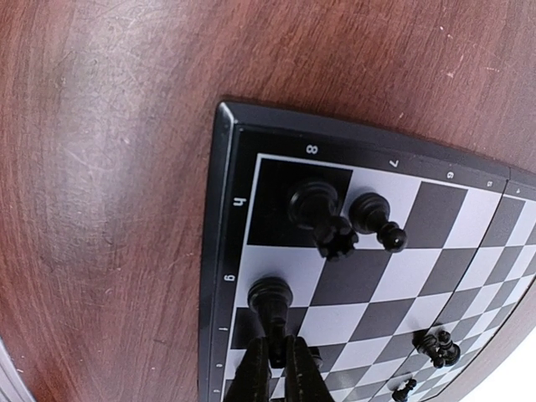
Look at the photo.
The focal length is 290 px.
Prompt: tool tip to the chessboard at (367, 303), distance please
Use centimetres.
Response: 5.5 centimetres

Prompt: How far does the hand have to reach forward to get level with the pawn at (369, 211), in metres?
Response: 0.021 metres

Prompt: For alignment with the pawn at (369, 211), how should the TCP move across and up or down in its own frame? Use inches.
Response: 1.2 inches to the right; 1.8 inches up

